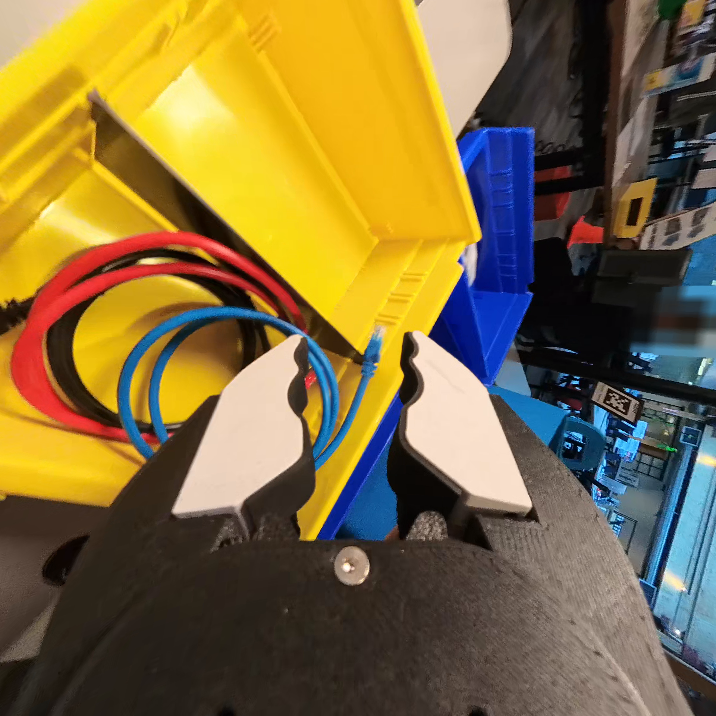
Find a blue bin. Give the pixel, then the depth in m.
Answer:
[499,232], 0.477 m

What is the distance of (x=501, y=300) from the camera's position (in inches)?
22.41

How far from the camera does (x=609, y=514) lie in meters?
4.821

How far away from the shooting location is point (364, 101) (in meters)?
0.200

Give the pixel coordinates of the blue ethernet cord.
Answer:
(232, 313)

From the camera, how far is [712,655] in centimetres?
367.1

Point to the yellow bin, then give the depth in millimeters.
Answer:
[310,135], 236 millimeters

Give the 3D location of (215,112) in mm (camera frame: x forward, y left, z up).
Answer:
(192, 91, 156)

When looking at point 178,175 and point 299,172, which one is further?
point 299,172

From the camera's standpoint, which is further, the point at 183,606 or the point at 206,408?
the point at 206,408

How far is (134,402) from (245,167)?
176mm

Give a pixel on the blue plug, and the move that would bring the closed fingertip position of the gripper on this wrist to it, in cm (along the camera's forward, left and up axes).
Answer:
(374, 346), offset (6.8, -1.3, -0.1)

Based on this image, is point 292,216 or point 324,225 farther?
point 324,225

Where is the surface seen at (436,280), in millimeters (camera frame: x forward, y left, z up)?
(251, -65, 65)

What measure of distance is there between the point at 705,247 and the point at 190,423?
7.268 metres

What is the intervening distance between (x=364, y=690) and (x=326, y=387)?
0.524 feet

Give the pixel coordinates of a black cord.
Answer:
(61, 342)

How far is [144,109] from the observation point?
6.59 inches

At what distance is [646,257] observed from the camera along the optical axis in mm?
1259

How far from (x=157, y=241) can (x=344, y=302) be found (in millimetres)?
176

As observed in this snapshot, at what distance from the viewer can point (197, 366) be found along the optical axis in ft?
0.715

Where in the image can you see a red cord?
[117, 275]

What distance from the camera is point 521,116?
86.11 inches
